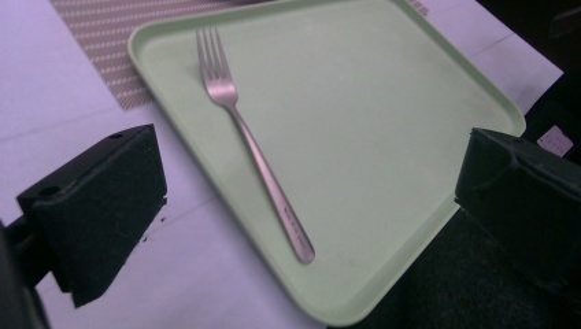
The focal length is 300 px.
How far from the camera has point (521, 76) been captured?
0.45m

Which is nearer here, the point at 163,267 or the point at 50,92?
the point at 163,267

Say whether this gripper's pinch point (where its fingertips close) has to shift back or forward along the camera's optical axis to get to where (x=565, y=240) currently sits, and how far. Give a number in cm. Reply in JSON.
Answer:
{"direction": "back", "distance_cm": 5.0}

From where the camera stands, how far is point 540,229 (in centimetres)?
6.2

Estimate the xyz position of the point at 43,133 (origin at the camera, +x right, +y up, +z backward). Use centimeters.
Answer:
(-15.1, 1.9, -18.0)

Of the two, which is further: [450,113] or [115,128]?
[450,113]

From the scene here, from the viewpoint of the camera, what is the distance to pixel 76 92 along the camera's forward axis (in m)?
0.20

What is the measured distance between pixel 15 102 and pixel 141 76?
7.5 cm

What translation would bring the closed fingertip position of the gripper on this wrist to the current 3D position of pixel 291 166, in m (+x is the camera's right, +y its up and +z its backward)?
(-0.004, -0.006, -0.120)

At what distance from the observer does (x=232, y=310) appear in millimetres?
167

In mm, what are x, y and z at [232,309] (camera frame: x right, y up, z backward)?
(-33, -81, -167)

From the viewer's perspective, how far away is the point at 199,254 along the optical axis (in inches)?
6.93

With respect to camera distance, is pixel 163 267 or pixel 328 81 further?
pixel 328 81

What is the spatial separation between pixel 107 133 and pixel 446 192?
276 mm

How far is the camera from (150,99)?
219mm

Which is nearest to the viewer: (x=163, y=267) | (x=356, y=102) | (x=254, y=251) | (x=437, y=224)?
(x=163, y=267)

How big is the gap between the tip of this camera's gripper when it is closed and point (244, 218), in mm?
95

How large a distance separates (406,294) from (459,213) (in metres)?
0.10

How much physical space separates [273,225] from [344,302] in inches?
2.61

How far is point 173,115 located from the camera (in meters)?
0.21

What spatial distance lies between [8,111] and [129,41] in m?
0.09

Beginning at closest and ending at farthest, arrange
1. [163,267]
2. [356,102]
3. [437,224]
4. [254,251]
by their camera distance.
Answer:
[163,267], [254,251], [437,224], [356,102]

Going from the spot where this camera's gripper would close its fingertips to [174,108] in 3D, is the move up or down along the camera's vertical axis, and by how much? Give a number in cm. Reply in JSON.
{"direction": "up", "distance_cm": 3.7}

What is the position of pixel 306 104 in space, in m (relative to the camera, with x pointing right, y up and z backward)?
(0.014, 0.053, -0.266)

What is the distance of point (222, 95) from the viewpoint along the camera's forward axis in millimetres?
239

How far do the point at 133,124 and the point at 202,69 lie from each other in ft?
0.24

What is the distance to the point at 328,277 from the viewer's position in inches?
7.59
